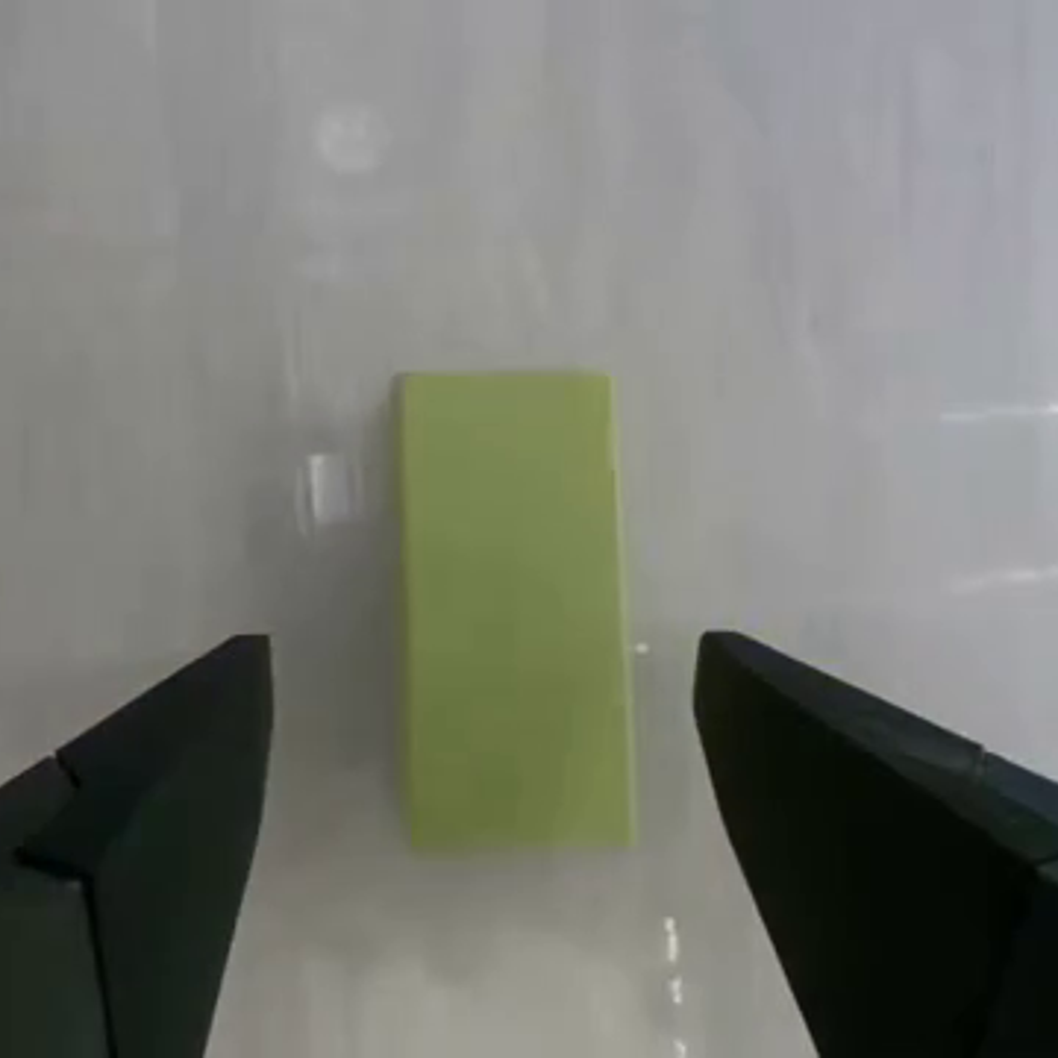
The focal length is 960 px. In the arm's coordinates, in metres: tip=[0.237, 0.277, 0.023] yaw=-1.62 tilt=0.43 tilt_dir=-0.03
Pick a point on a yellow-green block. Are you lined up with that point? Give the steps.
Yellow-green block: at (518, 680)
Going straight down, the gripper lands at: (498, 677)
Offset right in the picture ≈ 0.002 m
Offset up in the picture ≈ -0.001 m
Picture right, in the arm's axes = (cos(yaw), sin(yaw)) = (cos(-1.62), sin(-1.62)) = (-0.049, -0.999)
Picture up, in the arm's axes = (-sin(yaw), cos(yaw)) = (0.999, -0.049)
Move = offset right · picture right + offset up · picture up = 0.002 · (-0.049, -0.999) + (-0.001) · (0.999, -0.049) = (-0.001, -0.002) m
Target = tip + move = (0.237, 0.277) + (-0.001, -0.002) = (0.236, 0.275) m
Length of the move = √((-0.001)² + (-0.002)²) = 0.002 m
Lined up (within 0.02 m)? 0.002 < 0.02, so yes
